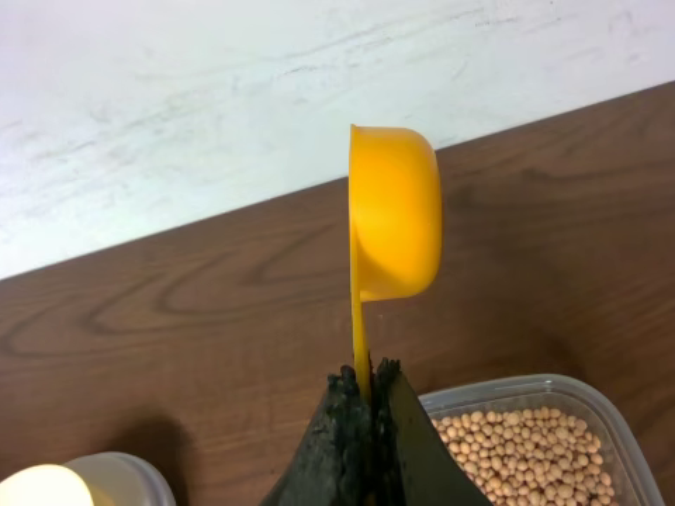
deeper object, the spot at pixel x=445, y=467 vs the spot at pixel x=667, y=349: The spot at pixel x=667, y=349
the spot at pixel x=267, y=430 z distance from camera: 38.0cm
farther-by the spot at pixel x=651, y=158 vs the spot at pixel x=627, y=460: 18.9cm
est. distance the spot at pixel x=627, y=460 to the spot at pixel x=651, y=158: 31.5cm
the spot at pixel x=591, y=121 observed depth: 47.4cm
